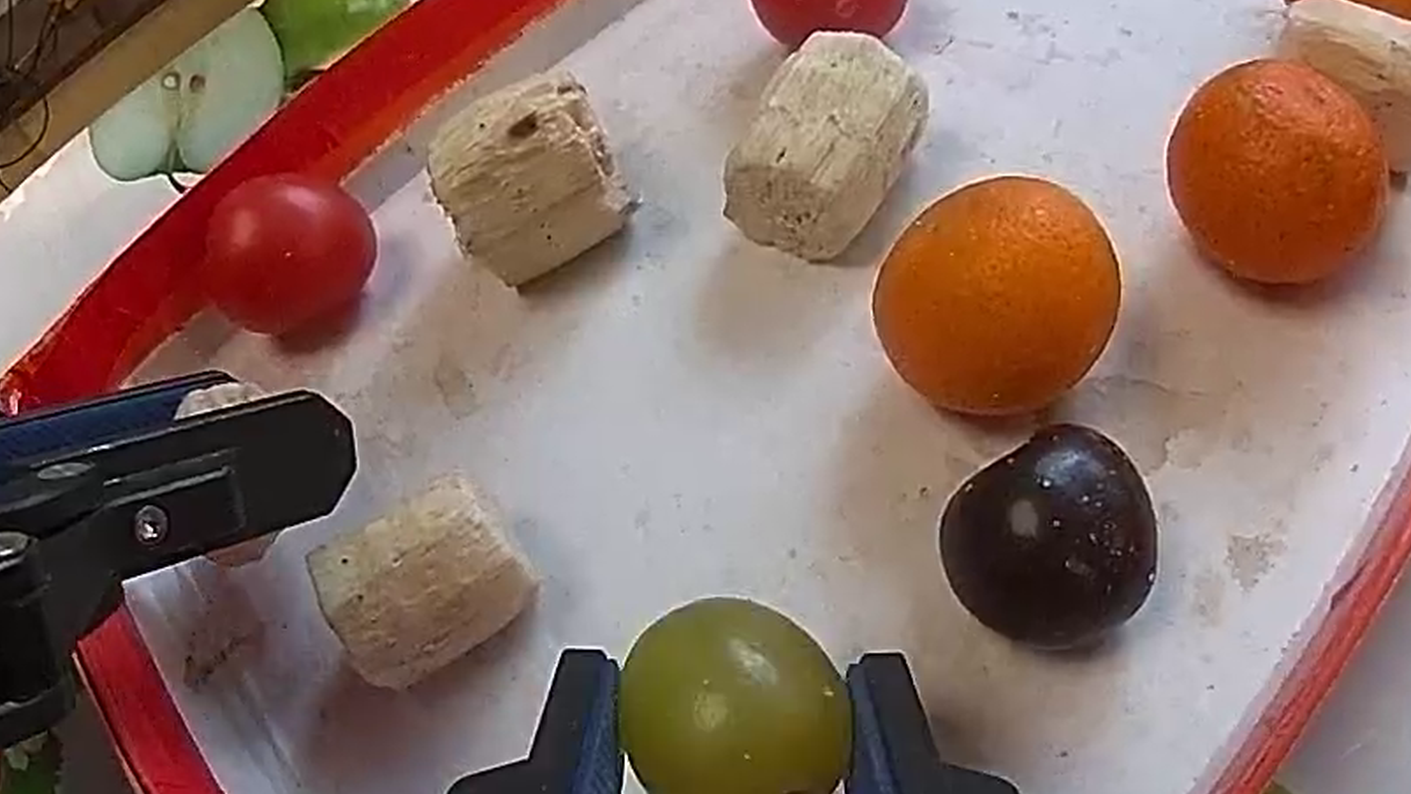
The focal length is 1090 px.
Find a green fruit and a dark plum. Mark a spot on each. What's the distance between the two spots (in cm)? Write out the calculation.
Green fruit: at (736, 717), depth ~ 10.6 cm
Dark plum: at (1049, 536), depth ~ 12.5 cm
Difference across the image ~ 4.1 cm
Depth difference = 12.5 - 10.6 = 1.9 cm
Straight-line distance = sqrt(difference across the image**2 + depth difference**2) = sqrt(4.1**2 + 1.9**2) = 4.5 cm
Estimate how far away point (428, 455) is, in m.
0.180
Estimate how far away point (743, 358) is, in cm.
17.6
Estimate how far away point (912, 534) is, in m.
0.151
